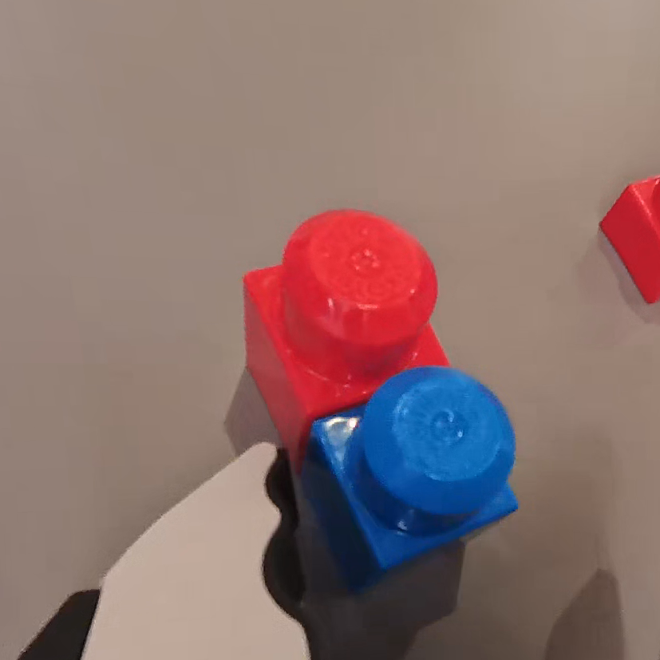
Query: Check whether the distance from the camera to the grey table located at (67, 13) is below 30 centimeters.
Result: Yes.
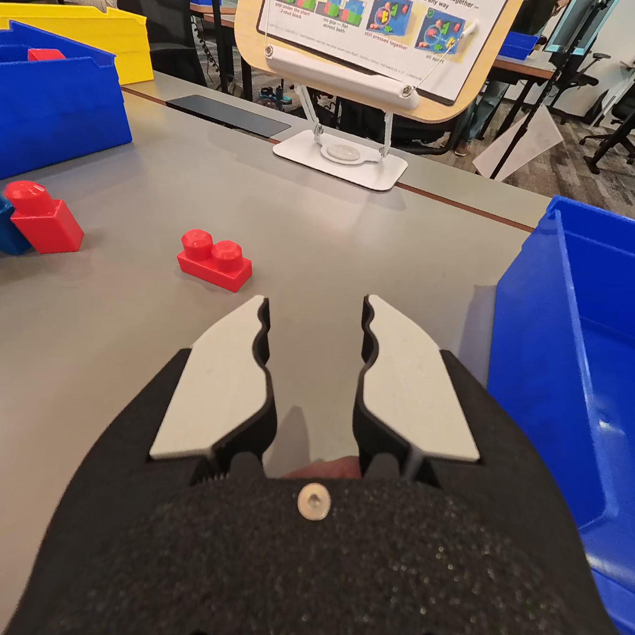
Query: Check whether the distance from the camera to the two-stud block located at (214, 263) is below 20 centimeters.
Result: No.
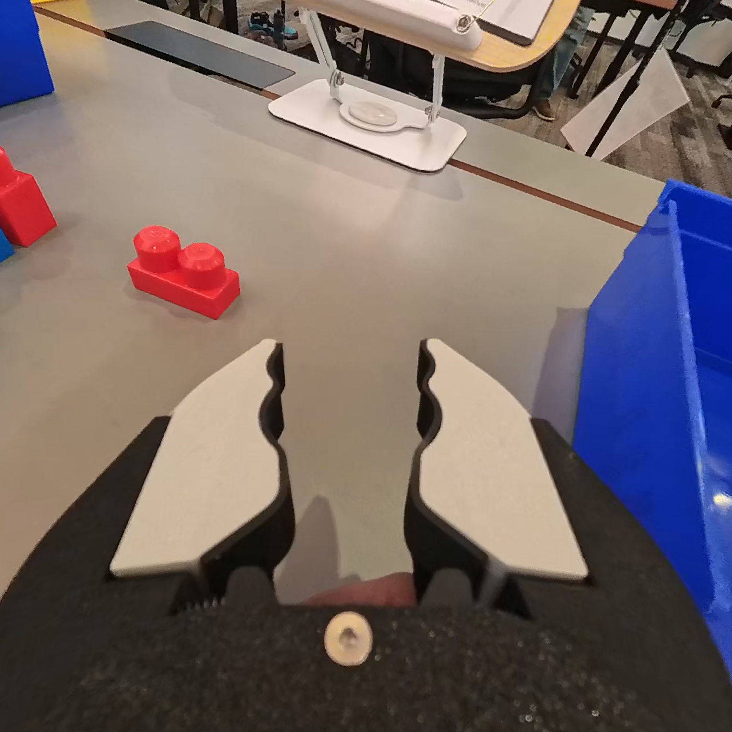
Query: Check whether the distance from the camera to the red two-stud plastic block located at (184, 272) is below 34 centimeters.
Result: Yes.
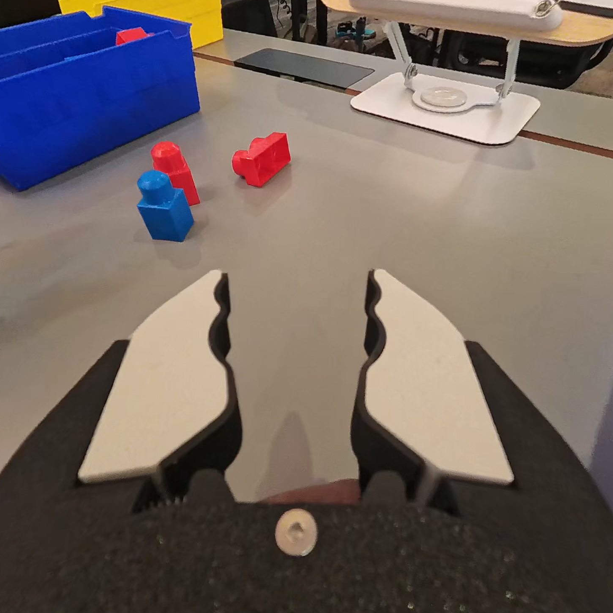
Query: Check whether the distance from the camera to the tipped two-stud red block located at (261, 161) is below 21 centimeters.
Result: No.
